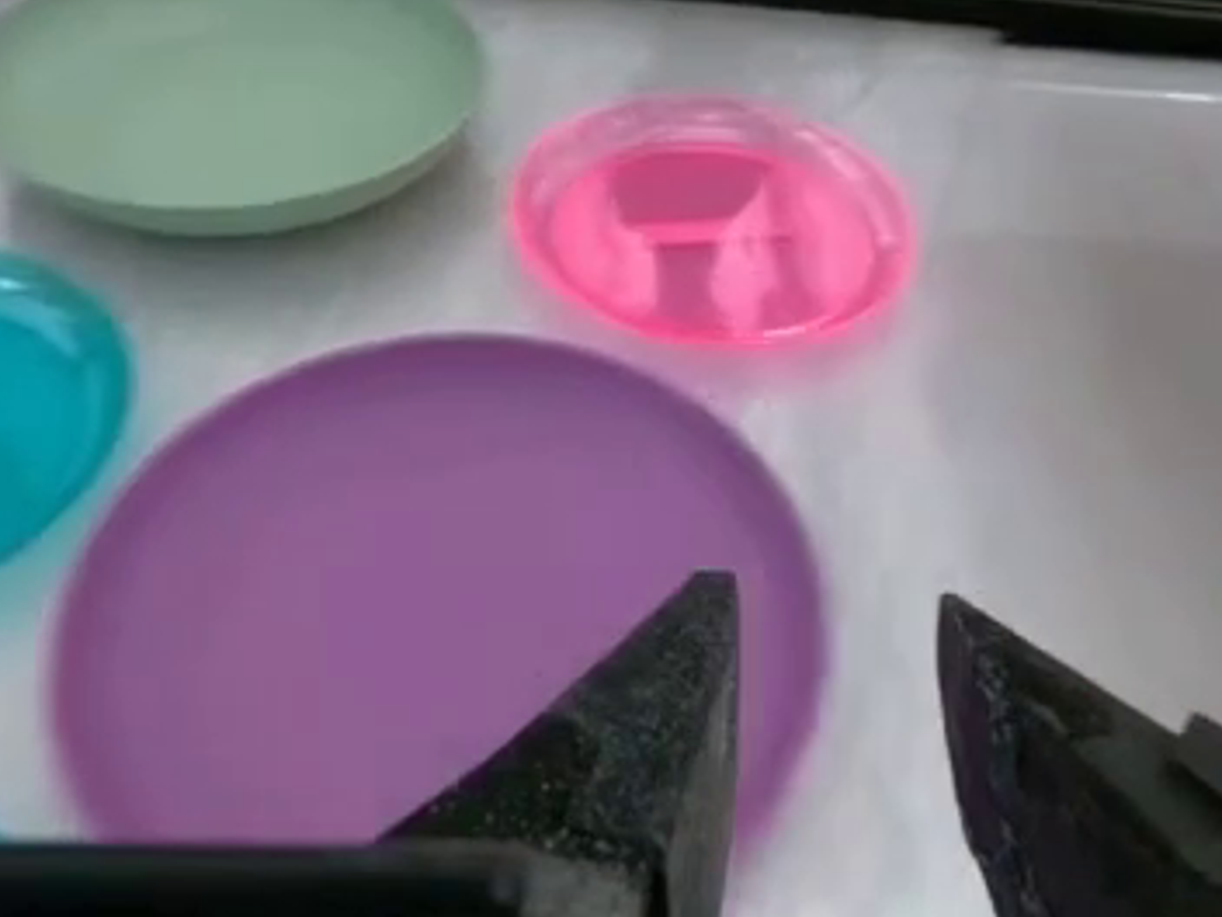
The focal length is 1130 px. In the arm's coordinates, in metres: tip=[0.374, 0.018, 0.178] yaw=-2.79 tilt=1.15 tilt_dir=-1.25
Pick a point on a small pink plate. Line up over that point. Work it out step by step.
Small pink plate: pixel (709, 224)
Spot straight below the gripper: below the picture
Offset right in the picture ≈ 0.000 m
Offset up in the picture ≈ 0.302 m
Picture right, in the arm's axes = (cos(yaw), sin(yaw)) = (cos(-2.79), sin(-2.79)) = (-0.939, -0.344)
Picture up, in the arm's axes = (-sin(yaw), cos(yaw)) = (0.344, -0.939)
Move = offset right × picture right + offset up × picture up = 0.000 × (-0.939, -0.344) + 0.302 × (0.344, -0.939) = (0.104, -0.284) m
Target = tip + move = (0.374, 0.018) + (0.104, -0.284) = (0.478, -0.266) m
Length of the move = √(0.104² + (-0.284)²) = 0.302 m
Lined up to begin with (within 0.02 m)? 0.302 ≥ 0.02, so no
